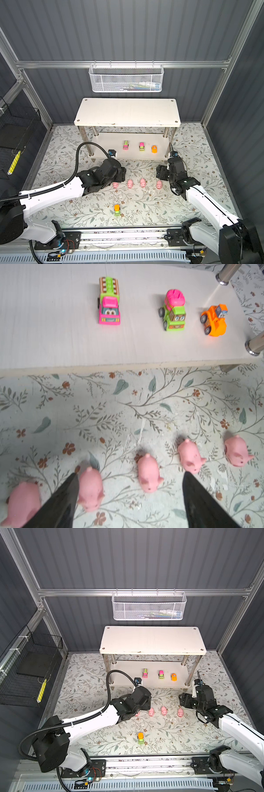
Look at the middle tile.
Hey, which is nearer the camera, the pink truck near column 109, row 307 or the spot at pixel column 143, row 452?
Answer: The pink truck near column 109, row 307.
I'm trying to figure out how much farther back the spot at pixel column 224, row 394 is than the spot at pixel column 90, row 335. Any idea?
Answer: 10.4 cm.
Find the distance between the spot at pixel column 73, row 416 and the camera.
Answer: 22.8 cm.
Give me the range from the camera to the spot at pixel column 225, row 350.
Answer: 25.3 cm.
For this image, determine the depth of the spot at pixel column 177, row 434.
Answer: 25.8 cm.
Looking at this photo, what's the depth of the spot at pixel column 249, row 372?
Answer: 34.2 cm.
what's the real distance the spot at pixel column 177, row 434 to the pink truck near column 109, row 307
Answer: 21.1 cm.
